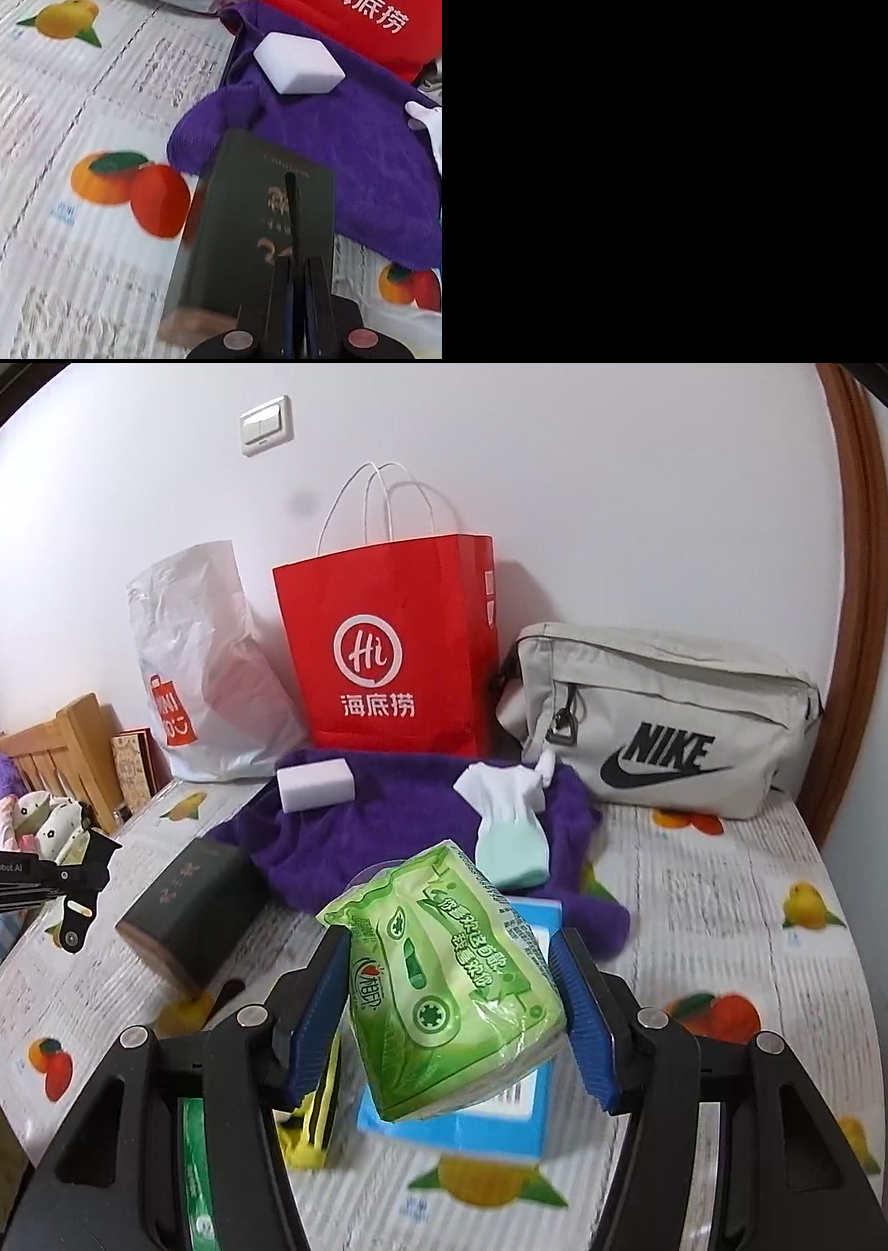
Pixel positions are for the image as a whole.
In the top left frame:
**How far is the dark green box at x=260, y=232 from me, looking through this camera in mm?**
Around 184 mm

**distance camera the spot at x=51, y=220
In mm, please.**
Around 209 mm

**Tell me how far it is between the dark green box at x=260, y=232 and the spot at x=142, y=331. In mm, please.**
Around 92 mm

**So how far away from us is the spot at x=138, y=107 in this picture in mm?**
Around 274 mm

